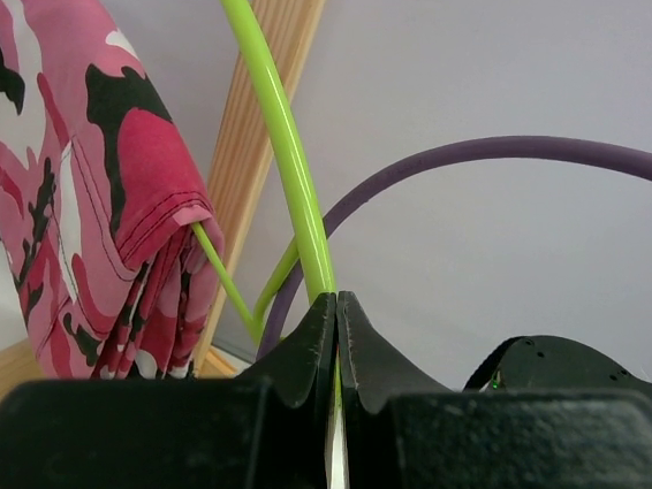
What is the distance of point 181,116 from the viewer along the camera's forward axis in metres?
0.499

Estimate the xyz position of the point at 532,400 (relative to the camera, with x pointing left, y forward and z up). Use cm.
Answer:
(-1.5, 3.2, -1.1)

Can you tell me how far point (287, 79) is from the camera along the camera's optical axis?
1.035 feet

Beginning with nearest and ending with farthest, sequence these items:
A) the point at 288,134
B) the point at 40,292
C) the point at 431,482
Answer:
the point at 431,482 < the point at 288,134 < the point at 40,292

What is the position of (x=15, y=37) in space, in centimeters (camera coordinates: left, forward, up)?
(19.7, 28.6, 13.2)

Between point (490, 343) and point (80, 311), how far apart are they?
44.1 centimetres

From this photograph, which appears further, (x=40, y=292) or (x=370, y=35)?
(x=370, y=35)

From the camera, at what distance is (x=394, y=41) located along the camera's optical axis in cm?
38.8

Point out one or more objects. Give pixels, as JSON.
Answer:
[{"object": "purple cable", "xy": [513, 153]}, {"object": "lime-green hanger", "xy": [280, 140]}]

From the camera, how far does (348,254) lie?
1.773ft

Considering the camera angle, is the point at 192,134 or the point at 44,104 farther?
the point at 192,134

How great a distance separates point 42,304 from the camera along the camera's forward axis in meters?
0.309

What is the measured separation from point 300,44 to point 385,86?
13.2 centimetres

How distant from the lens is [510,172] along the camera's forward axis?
41.6 cm

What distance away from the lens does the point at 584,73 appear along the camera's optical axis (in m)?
0.356

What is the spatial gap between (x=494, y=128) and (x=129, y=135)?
0.305 m

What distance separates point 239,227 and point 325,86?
0.519ft

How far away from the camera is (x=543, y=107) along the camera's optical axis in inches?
14.88
